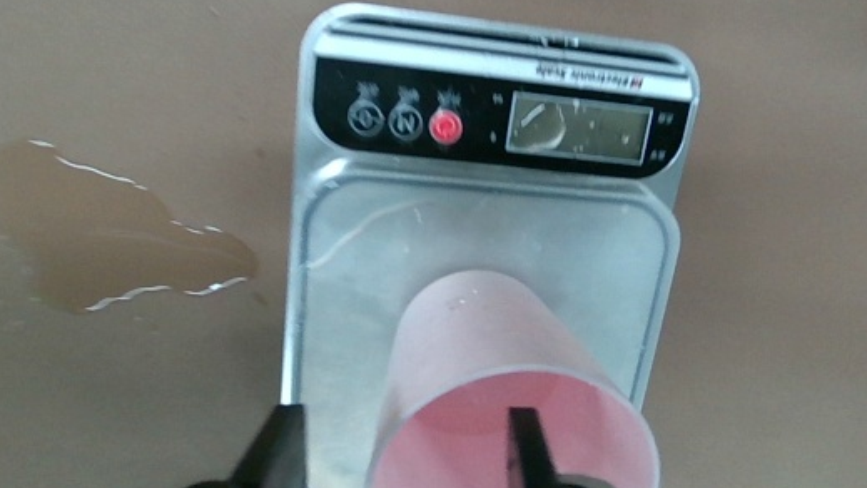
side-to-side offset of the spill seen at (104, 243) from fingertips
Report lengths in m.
0.128 m to the left
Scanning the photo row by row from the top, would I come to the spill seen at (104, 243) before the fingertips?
yes
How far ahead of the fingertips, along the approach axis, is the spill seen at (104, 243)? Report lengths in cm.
9.9 cm
